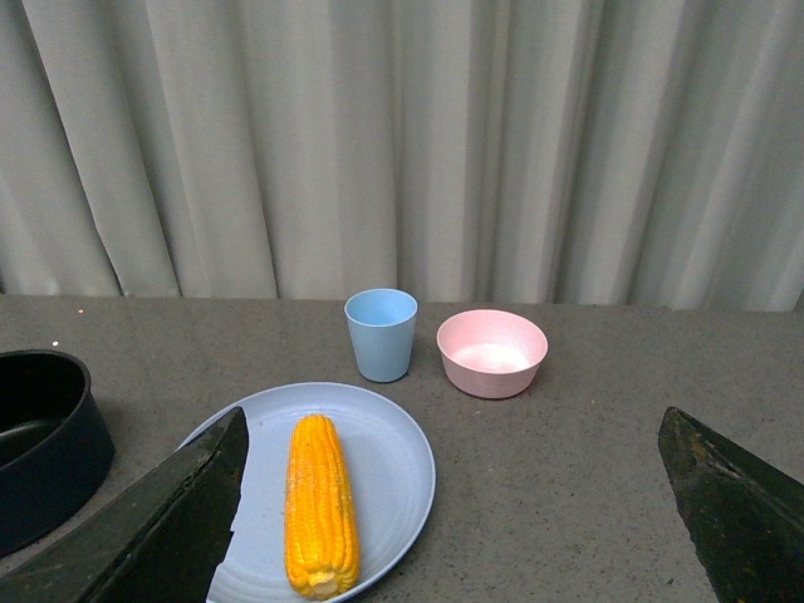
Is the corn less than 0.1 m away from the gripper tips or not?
no
